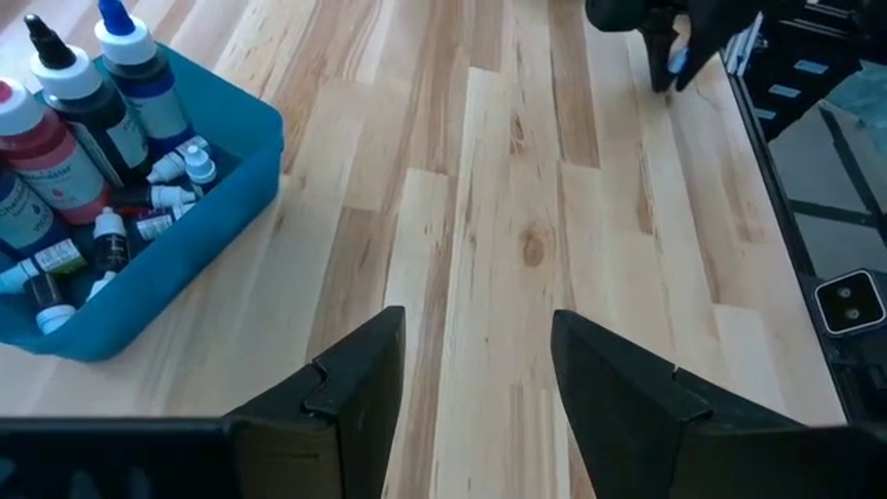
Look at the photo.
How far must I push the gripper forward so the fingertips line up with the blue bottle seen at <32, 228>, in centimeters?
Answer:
around 15.0 centimetres
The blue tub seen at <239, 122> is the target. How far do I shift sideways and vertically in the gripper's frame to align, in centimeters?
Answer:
left by 15.8 centimetres / up by 3.5 centimetres
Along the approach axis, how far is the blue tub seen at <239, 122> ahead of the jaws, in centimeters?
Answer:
around 23.0 centimetres
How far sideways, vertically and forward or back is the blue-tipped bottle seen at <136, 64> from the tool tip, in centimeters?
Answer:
left by 19.9 centimetres / up by 7.2 centimetres / forward by 19.5 centimetres
